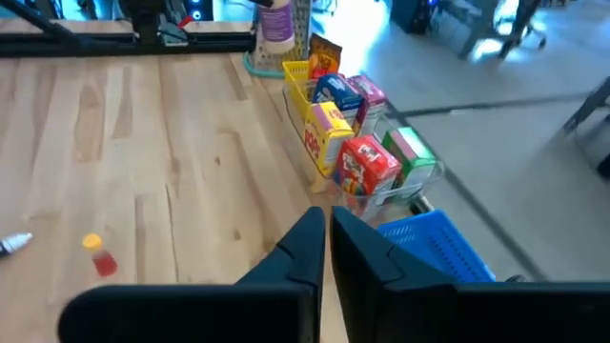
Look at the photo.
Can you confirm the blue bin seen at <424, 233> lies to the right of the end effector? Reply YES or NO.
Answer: YES
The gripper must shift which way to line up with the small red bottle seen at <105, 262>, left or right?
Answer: Left
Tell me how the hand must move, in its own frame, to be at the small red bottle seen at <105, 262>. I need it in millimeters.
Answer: Left by 237 millimeters, down by 167 millimeters, forward by 196 millimeters
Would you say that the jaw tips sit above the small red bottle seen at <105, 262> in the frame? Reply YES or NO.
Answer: YES
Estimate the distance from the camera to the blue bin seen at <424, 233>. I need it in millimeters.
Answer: About 457 millimeters
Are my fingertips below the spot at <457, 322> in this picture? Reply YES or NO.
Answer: NO
